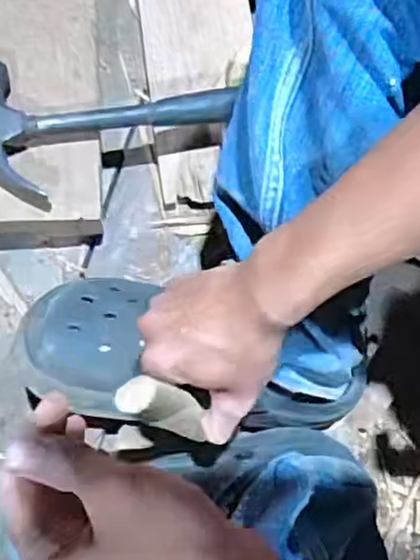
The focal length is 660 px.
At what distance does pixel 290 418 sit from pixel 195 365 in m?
0.177

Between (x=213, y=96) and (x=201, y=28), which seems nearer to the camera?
(x=213, y=96)

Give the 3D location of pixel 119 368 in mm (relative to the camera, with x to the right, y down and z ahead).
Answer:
(-66, 65, 491)

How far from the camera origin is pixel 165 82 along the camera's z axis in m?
0.629

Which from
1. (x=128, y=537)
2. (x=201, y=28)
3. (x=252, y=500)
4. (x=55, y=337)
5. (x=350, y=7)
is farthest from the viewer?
(x=201, y=28)

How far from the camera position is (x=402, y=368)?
57.8 cm

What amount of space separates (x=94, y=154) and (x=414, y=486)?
39.4cm

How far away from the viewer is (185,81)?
24.69 inches

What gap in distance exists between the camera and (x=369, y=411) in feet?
1.838

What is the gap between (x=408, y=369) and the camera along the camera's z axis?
0.576 m

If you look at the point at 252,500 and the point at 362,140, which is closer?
the point at 362,140

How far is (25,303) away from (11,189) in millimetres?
103

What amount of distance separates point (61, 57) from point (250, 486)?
1.327 feet

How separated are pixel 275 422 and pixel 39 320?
0.202 meters

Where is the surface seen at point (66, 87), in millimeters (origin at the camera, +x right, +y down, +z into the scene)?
(-127, -171, 587)

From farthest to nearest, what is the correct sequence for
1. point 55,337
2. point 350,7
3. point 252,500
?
point 55,337 > point 252,500 > point 350,7

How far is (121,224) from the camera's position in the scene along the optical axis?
61.5 cm

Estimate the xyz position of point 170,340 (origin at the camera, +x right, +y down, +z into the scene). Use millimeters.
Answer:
(-23, 35, 386)

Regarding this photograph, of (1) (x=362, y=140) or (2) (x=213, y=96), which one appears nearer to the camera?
(1) (x=362, y=140)

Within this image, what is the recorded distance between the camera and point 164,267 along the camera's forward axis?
604mm

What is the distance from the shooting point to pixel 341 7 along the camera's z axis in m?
0.349

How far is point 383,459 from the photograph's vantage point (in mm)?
569

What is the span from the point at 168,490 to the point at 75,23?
0.487m
